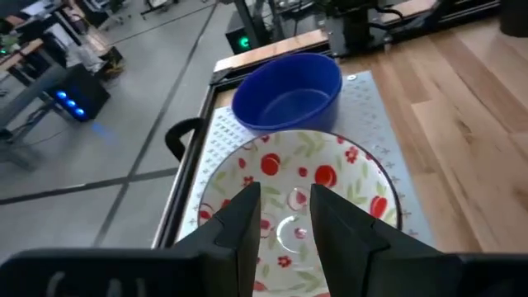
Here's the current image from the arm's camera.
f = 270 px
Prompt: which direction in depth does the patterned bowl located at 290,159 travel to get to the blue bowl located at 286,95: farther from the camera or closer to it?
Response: farther

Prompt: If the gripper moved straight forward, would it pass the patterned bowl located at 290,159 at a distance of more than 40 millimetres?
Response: no

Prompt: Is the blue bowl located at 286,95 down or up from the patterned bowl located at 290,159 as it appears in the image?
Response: up

